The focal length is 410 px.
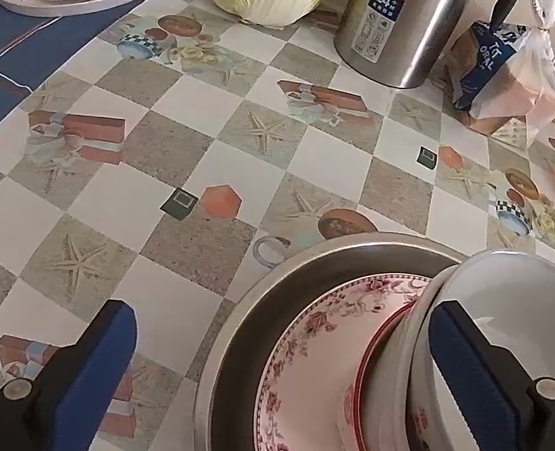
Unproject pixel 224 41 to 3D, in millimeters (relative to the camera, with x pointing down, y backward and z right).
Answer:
(-201, -412, -59)

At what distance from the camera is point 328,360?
0.232 meters

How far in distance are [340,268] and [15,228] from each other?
0.232 metres

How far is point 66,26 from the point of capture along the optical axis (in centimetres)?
37.7

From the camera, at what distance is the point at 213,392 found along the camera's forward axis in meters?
0.182

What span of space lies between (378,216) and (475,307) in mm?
184

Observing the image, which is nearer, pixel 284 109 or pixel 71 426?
pixel 71 426

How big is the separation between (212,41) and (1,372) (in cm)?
37.6

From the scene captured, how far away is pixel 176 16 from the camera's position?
1.380 ft

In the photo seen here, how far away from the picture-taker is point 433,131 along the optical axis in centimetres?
41.2

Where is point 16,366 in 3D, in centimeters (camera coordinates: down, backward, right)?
(9.3, -21.0, -16.6)

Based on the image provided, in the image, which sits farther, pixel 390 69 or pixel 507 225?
pixel 390 69

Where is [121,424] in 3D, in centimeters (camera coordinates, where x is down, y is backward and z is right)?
(12.2, -21.3, -9.4)

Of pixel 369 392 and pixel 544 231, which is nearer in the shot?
pixel 369 392

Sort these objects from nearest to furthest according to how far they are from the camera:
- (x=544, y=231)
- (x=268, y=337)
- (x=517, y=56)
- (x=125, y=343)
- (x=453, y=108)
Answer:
(x=125, y=343), (x=268, y=337), (x=517, y=56), (x=544, y=231), (x=453, y=108)

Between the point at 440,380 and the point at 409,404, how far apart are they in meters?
0.020

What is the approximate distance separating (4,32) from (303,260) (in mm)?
430

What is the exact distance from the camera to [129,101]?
0.340m

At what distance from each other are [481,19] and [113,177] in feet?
1.568

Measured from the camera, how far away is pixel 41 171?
0.933 ft

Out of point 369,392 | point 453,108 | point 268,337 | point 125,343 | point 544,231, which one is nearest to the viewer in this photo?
point 125,343

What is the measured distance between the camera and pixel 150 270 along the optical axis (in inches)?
10.60

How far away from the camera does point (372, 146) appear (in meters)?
0.378
